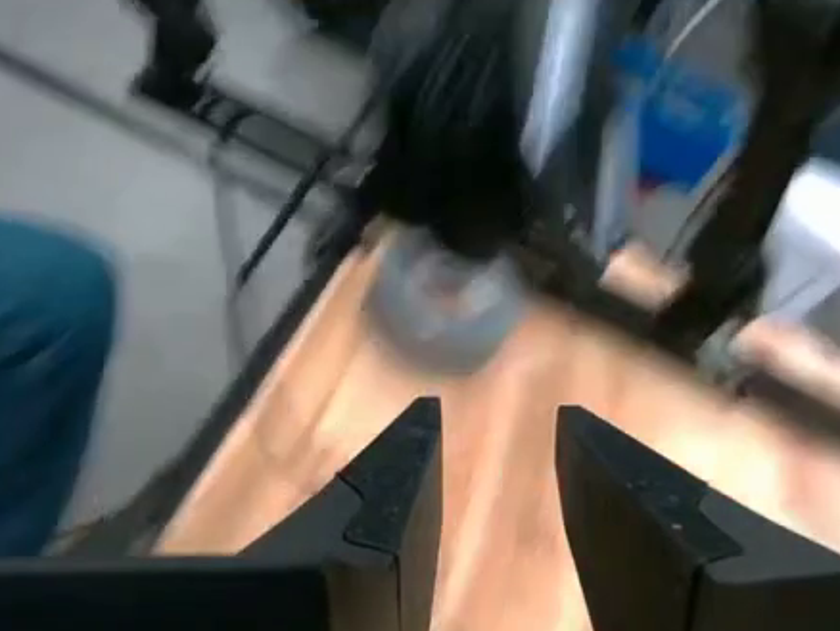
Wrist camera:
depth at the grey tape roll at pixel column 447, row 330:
52.0 cm.
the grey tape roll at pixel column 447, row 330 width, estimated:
12.9 cm.
